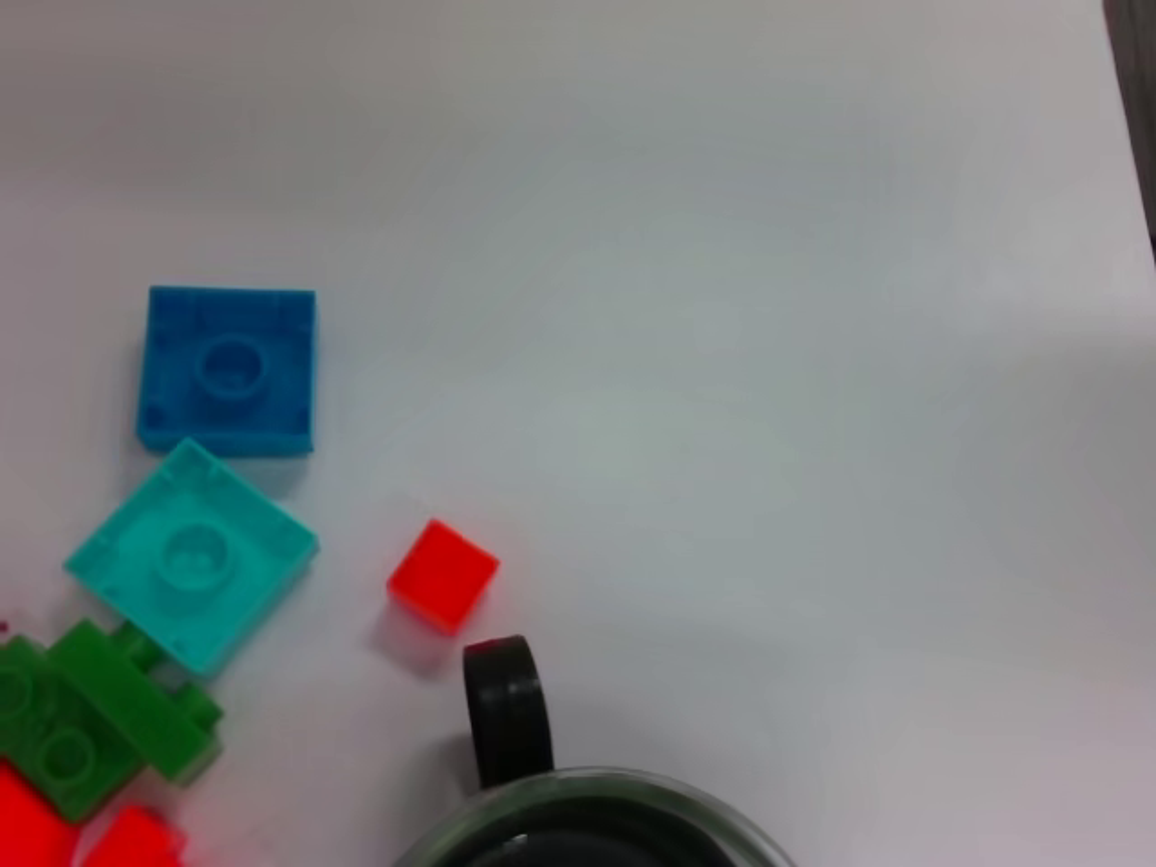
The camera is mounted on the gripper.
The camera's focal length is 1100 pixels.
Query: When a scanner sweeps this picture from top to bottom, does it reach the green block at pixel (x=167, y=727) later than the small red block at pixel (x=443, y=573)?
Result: yes
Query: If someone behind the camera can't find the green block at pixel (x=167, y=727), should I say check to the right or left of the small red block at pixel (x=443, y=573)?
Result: left
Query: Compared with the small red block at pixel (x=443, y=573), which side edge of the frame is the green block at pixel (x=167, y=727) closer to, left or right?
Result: left
